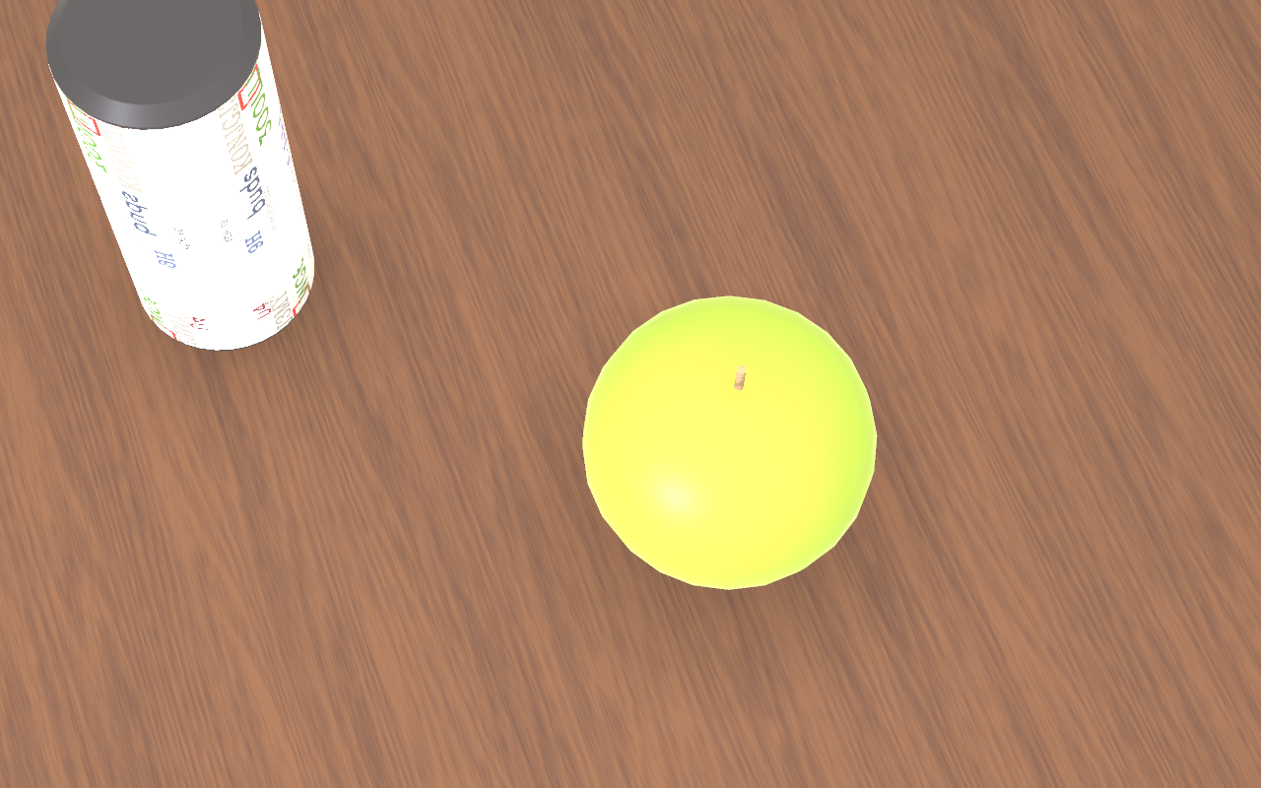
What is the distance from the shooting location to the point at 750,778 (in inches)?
23.70

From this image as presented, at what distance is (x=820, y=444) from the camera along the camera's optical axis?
570mm

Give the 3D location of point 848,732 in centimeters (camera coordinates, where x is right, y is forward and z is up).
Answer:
(6.1, 60.8, -9.4)

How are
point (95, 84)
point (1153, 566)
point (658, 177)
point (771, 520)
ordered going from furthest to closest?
point (658, 177), point (1153, 566), point (771, 520), point (95, 84)

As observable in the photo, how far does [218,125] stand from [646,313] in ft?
0.541

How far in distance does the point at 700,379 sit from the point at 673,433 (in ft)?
0.053

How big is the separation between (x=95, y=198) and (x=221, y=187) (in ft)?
0.397

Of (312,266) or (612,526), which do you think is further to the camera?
(312,266)

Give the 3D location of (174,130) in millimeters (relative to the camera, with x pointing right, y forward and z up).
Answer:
(-111, 535, 64)

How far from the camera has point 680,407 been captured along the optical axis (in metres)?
0.569

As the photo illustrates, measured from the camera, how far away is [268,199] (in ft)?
1.931

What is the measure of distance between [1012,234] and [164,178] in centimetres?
26.4

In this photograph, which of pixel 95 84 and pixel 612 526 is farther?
pixel 612 526

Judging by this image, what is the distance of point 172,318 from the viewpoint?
632 mm

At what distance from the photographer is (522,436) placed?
64.2 cm

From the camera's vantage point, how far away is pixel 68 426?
64.0 centimetres

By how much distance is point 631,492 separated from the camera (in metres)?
0.576

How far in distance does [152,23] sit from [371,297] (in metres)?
0.141

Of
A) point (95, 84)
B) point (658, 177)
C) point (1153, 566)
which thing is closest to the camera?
point (95, 84)

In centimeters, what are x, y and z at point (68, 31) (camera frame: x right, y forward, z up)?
(-13.8, 53.8, 8.9)

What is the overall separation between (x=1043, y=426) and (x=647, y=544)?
0.138 metres

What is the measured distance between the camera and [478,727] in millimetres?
606

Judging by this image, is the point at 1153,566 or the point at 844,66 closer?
the point at 1153,566
